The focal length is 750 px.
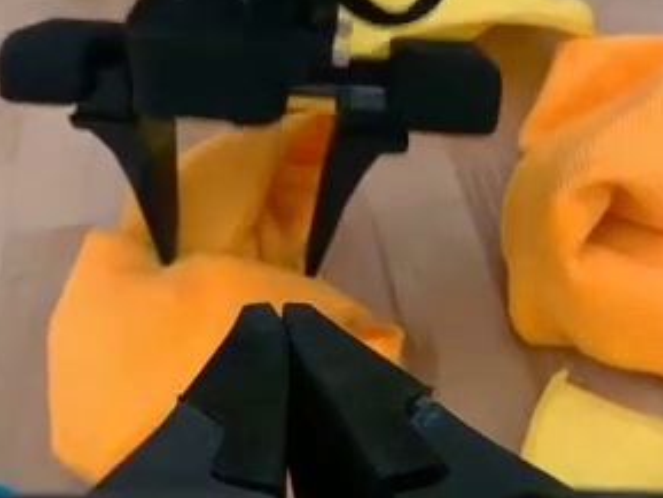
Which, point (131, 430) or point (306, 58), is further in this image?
point (131, 430)

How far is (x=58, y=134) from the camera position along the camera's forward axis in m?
0.43

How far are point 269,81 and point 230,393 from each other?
163 mm

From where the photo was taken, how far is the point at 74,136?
0.42 meters

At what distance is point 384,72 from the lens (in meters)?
0.27

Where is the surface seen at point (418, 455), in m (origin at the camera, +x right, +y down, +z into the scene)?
(0.007, 0.018, 0.067)

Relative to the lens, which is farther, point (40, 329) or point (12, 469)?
point (40, 329)

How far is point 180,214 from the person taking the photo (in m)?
0.33

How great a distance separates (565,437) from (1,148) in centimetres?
33.6

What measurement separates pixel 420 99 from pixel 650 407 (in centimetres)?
16.0

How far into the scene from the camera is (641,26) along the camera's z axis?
469mm

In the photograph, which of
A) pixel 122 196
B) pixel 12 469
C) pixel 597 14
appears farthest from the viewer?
pixel 597 14

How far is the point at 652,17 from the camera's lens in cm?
47.5

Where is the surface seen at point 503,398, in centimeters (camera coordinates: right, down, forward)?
(7.0, 6.2, 32.8)

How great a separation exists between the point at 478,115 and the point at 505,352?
11.6 centimetres

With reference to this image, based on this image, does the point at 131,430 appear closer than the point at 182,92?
No

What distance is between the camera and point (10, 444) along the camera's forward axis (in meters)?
0.31

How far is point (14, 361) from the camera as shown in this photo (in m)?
0.34

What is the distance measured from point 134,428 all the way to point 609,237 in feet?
0.66

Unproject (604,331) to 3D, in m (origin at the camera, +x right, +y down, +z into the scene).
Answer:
(0.103, 0.032, 0.308)

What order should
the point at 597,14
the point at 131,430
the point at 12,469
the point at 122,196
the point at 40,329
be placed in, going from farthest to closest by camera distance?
the point at 597,14 > the point at 122,196 > the point at 40,329 > the point at 12,469 > the point at 131,430

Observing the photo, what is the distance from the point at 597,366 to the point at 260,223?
158mm

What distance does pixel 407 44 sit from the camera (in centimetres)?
27.7
